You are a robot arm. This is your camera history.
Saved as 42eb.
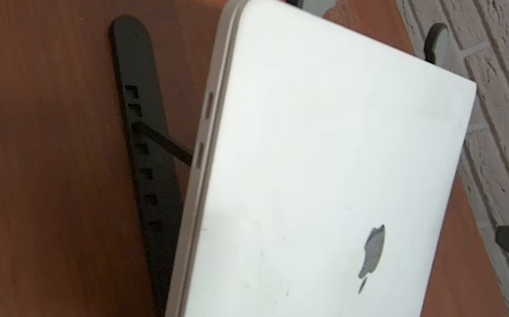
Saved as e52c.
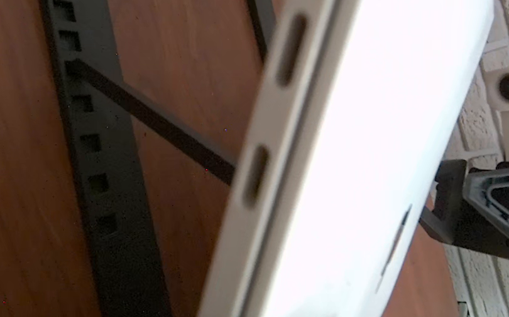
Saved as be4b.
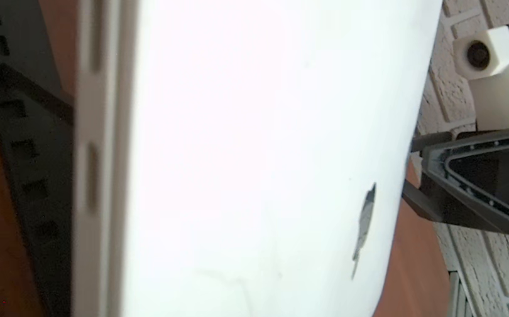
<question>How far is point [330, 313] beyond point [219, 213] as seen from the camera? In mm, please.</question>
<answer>~84 millimeters</answer>
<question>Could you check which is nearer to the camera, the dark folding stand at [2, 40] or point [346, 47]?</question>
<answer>Point [346, 47]</answer>
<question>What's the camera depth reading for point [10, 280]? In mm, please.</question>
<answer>~128 millimeters</answer>
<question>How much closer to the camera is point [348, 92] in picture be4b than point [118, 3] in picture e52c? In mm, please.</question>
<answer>51 millimeters</answer>
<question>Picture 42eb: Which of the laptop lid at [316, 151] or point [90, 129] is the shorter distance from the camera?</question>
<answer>The laptop lid at [316, 151]</answer>
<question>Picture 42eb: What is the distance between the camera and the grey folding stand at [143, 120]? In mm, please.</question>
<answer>~242 millimeters</answer>
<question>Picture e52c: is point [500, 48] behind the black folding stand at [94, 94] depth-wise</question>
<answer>Yep</answer>
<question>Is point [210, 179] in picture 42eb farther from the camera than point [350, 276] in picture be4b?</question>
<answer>Nope</answer>
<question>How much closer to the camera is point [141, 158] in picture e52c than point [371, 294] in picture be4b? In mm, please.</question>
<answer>65 millimeters</answer>
